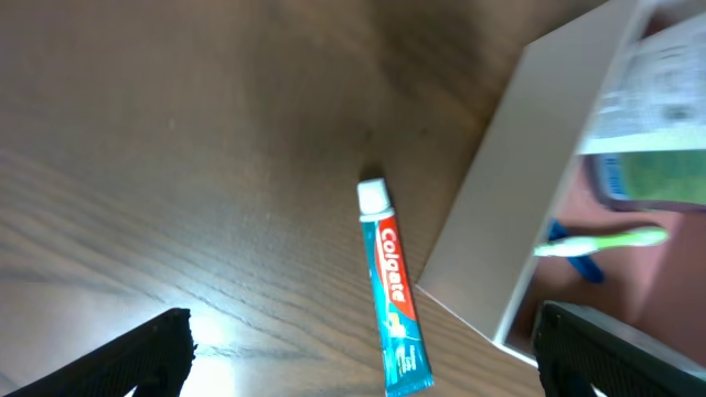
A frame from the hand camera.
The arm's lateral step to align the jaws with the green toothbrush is 0.159 meters right.
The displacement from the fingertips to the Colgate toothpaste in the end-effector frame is 0.032 meters right, 0.120 meters down and 0.086 meters forward.
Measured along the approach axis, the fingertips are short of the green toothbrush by 0.141 meters.
